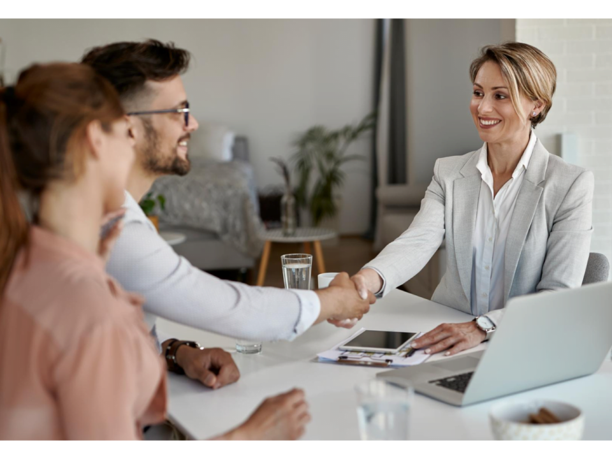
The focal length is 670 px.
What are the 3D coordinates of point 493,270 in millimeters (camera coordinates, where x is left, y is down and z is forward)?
(-539, 118, 1938)

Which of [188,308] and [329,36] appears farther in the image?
[329,36]

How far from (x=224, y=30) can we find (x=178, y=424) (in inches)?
272

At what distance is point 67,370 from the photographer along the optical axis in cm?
76

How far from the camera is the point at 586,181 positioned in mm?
1776

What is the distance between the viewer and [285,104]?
7.51m

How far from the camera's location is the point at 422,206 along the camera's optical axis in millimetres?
2064

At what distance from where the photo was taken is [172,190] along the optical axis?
17.3 feet

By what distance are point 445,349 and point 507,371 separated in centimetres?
33

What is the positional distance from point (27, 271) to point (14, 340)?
0.08 meters

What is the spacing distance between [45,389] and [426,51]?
4781 mm

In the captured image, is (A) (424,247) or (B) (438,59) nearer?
(A) (424,247)

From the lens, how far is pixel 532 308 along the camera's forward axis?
1.00 meters

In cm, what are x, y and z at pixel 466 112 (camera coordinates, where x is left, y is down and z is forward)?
(-120, -88, 505)

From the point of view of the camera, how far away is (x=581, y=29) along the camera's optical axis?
3506mm

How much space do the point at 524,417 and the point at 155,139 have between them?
0.90 meters

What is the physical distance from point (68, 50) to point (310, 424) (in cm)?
737

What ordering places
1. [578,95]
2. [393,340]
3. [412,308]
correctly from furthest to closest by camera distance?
1. [578,95]
2. [412,308]
3. [393,340]

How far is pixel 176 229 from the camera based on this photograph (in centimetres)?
527

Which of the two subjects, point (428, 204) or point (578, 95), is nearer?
point (428, 204)

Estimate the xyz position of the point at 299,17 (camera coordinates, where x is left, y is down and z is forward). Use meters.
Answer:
(0.07, -2.33, 7.41)

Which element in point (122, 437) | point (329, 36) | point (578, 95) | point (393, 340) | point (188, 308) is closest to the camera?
point (122, 437)

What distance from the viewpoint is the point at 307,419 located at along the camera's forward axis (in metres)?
0.98
